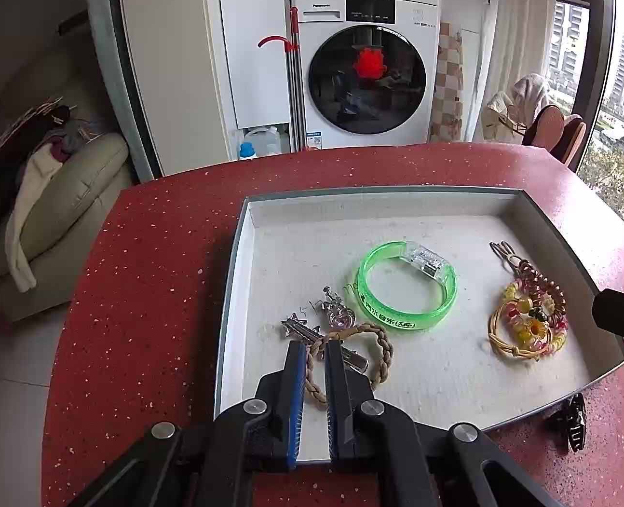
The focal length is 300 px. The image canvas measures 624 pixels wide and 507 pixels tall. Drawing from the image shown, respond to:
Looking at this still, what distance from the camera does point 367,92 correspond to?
1.078 meters

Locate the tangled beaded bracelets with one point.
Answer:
(528, 323)

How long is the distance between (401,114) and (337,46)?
0.414 meters

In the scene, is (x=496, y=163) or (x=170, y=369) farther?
(x=496, y=163)

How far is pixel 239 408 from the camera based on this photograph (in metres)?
0.075

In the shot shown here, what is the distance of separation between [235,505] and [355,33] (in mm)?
1249

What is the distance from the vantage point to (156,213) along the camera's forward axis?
0.318 metres

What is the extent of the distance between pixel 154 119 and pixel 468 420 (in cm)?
104.3

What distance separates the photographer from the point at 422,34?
0.901 meters

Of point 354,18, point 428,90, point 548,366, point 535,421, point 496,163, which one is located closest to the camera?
point 535,421

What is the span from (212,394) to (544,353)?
23.6cm

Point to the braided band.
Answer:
[352, 357]

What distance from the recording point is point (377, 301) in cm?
19.0

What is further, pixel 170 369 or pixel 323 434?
pixel 170 369

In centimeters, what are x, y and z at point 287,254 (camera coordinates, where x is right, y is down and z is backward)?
(-2.1, 0.1, -24.7)

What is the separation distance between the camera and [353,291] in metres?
0.214

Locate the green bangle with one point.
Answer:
(406, 291)

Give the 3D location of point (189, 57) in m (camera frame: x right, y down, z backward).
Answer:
(-0.359, -0.582, -0.681)

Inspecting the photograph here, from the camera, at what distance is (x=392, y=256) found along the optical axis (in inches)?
9.23

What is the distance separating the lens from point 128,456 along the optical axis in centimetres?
5.1
